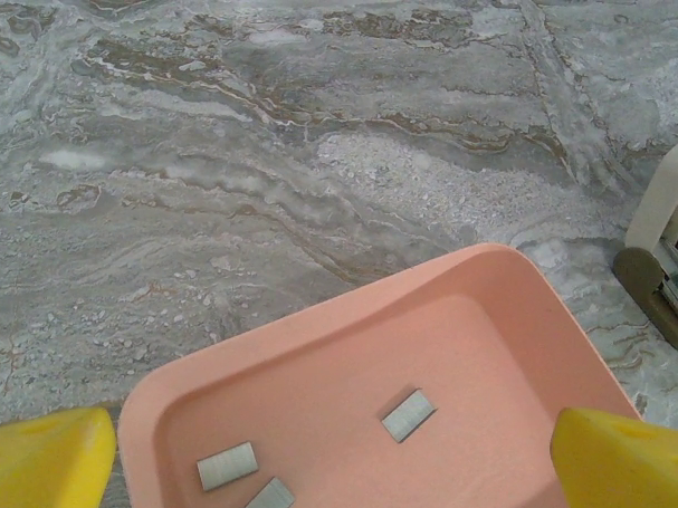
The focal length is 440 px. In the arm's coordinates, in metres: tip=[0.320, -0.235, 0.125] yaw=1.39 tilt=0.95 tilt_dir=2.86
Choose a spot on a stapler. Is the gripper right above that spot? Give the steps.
Stapler: at (658, 223)
Going straight down, the gripper lands at: (298, 468)
Gap right in the image ≈ 0.175 m
Gap up in the image ≈ 0.111 m
Image right, in the arm's axes = (cos(yaw), sin(yaw)) = (cos(1.39), sin(1.39)) = (0.180, 0.984)
Image up, in the arm's axes = (-sin(yaw), cos(yaw)) = (-0.984, 0.180)
Move = gap right × image right + gap up × image up = 0.175 × (0.180, 0.984) + 0.111 × (-0.984, 0.180) = (-0.078, 0.192) m
Goal = tip + move = (0.320, -0.235) + (-0.078, 0.192) = (0.242, -0.043) m
Length of the move = √((-0.078)² + 0.192²) = 0.207 m
Lined up (within 0.02 m)? 0.207 ≥ 0.02, so no
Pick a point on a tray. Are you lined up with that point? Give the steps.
Tray: at (298, 341)
Going straight down, the gripper lands at: (298, 468)
Gap right in the image ≈ -0.003 m
Gap up in the image ≈ 0.051 m
Image right, in the arm's axes = (cos(yaw), sin(yaw)) = (cos(1.39), sin(1.39)) = (0.180, 0.984)
Image up, in the arm's axes = (-sin(yaw), cos(yaw)) = (-0.984, 0.180)
Move = gap right × image right + gap up × image up = -0.003 × (0.180, 0.984) + 0.051 × (-0.984, 0.180) = (-0.051, 0.006) m
Goal = tip + move = (0.320, -0.235) + (-0.051, 0.006) = (0.269, -0.229) m
Length of the move = √((-0.051)² + 0.006²) = 0.051 m
Lined up (within 0.02 m)? 0.051 ≥ 0.02, so no
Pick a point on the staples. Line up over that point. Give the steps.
Staples: at (409, 414)
Going straight down, the gripper lands at: (298, 468)
Gap right in the image ≈ 0.050 m
Gap up in the image ≈ 0.023 m
Image right, in the arm's axes = (cos(yaw), sin(yaw)) = (cos(1.39), sin(1.39)) = (0.180, 0.984)
Image up, in the arm's axes = (-sin(yaw), cos(yaw)) = (-0.984, 0.180)
Move = gap right × image right + gap up × image up = 0.050 × (0.180, 0.984) + 0.023 × (-0.984, 0.180) = (-0.014, 0.053) m
Goal = tip + move = (0.320, -0.235) + (-0.014, 0.053) = (0.306, -0.182) m
Length of the move = √((-0.014)² + 0.053²) = 0.055 m
Lined up already (within 0.02 m)? 0.055 ≥ 0.02, so no
